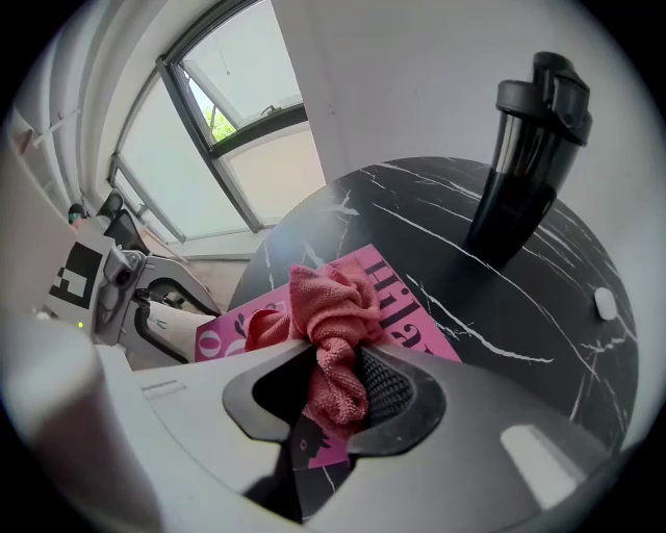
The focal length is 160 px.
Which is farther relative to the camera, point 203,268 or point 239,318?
point 203,268

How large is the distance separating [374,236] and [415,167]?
291 mm

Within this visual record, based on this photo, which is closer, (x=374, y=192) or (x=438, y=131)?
(x=374, y=192)

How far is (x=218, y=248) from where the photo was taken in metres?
1.685

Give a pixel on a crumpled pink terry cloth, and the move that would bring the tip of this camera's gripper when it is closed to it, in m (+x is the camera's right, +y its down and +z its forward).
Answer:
(327, 307), offset (0.002, -0.025, -0.010)

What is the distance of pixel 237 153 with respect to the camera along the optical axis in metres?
0.945

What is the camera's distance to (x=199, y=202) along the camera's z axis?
1423 mm

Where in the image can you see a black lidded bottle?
(531,156)

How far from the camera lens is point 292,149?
892 mm

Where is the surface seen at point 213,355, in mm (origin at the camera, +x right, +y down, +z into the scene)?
(-129, 98, 128)

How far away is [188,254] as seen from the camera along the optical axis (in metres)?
1.873

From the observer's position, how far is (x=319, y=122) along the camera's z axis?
499mm

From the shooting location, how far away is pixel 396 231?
220mm

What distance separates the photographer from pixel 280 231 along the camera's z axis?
0.287m

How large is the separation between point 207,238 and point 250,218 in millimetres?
1145

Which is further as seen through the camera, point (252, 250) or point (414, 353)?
point (252, 250)

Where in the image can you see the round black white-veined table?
(520,323)

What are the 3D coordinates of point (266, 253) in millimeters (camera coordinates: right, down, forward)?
(-116, -16, 255)

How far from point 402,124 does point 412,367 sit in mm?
732

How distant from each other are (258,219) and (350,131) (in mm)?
1312
